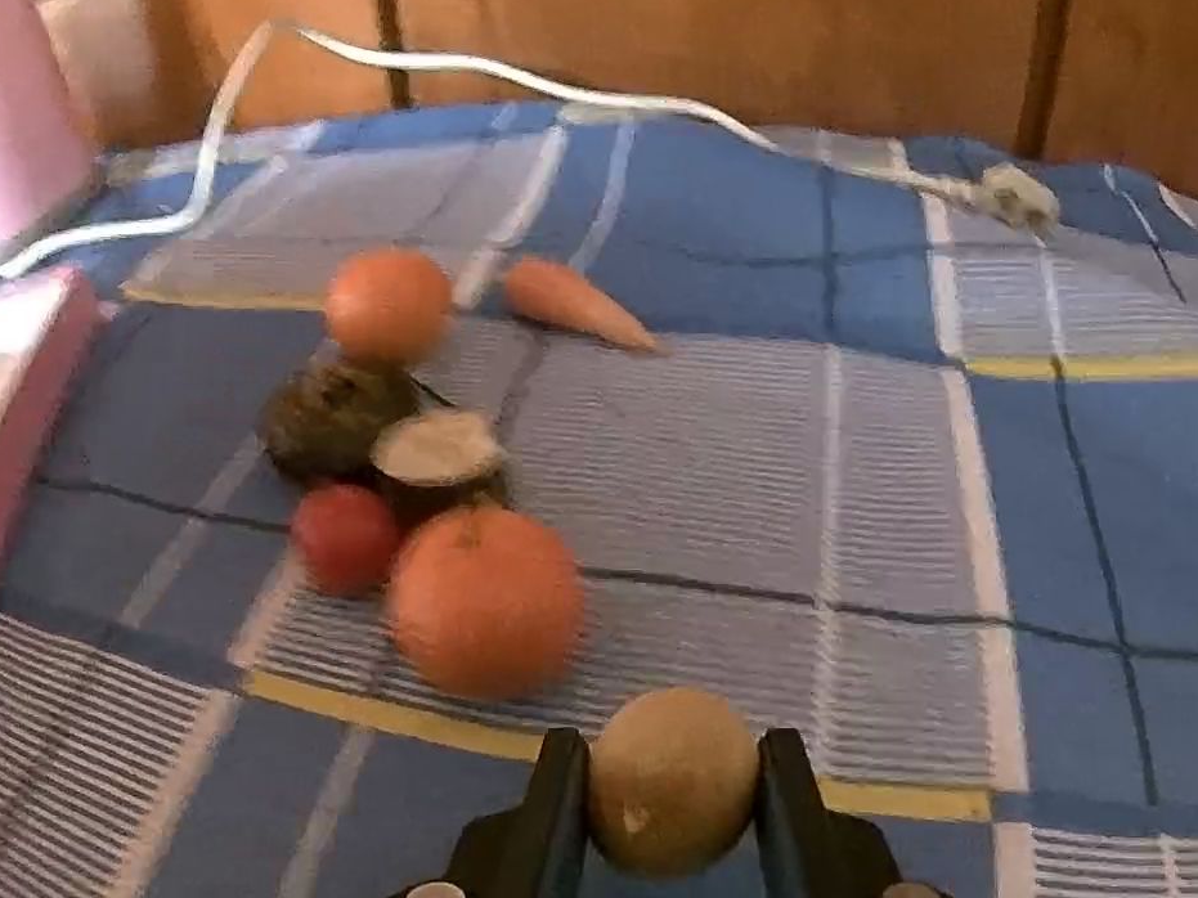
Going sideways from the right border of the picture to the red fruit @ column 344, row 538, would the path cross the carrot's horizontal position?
Yes.

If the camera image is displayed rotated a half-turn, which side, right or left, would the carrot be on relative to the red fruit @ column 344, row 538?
Left.

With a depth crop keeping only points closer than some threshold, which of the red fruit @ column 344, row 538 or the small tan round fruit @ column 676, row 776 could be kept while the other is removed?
The small tan round fruit.

